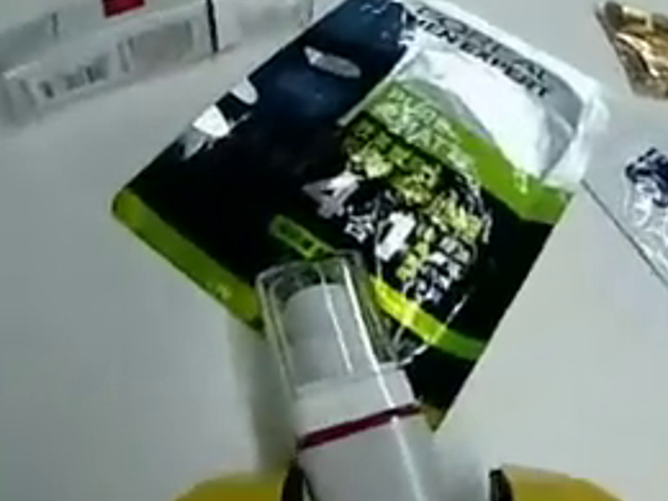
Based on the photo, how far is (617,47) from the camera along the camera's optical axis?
0.218 meters

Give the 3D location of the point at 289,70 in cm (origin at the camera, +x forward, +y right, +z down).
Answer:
(19.0, -1.7, -6.5)

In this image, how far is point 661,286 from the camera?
15.8 cm

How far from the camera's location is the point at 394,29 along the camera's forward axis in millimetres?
205

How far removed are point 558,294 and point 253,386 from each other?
0.094 metres

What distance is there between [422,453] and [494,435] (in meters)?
0.038

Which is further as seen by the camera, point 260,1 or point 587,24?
point 587,24

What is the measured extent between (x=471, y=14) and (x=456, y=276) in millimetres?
132

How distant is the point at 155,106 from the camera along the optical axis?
18.5 cm

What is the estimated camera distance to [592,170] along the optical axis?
0.584 feet

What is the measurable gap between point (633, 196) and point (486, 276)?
7.1cm

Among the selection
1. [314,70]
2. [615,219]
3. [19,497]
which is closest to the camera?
[19,497]

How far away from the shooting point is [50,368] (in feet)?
0.456

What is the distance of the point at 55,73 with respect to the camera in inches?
6.62

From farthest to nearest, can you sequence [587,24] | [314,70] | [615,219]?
[587,24] → [314,70] → [615,219]

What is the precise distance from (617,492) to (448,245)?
0.292 feet

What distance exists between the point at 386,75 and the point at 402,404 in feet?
0.409

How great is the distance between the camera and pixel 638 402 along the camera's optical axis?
0.456 ft

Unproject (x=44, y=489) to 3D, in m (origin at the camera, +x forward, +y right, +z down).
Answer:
(0.123, -0.080, 0.065)

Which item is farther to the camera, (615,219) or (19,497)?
(615,219)

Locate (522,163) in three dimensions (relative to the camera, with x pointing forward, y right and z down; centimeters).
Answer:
(17.5, 6.4, -3.0)

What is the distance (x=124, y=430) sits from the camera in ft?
0.435
